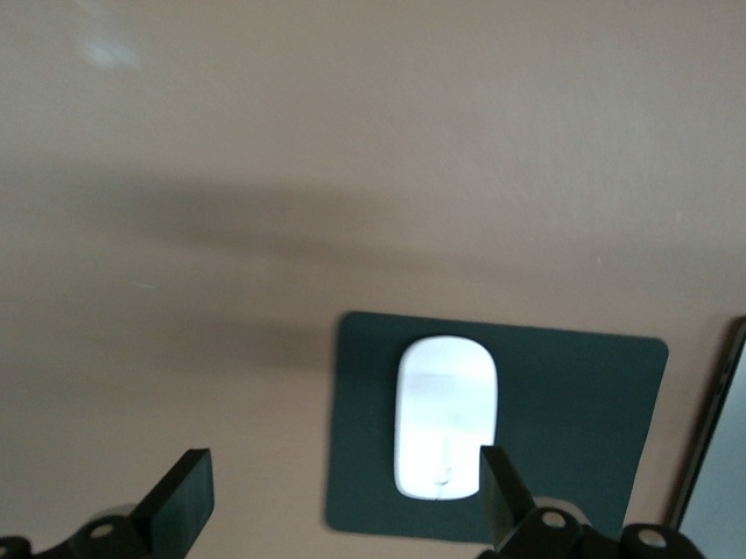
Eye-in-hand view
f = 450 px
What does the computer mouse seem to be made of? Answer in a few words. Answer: Smooth, glossy plastic
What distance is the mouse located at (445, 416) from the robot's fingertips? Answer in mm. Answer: 125
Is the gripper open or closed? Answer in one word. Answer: Open
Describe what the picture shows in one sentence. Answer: A white computer mouse rests on a dark green mouse pad on a beige surface, with two black gripper fingers at the bottom and the edge of a dark-rimmed flat object at the right.
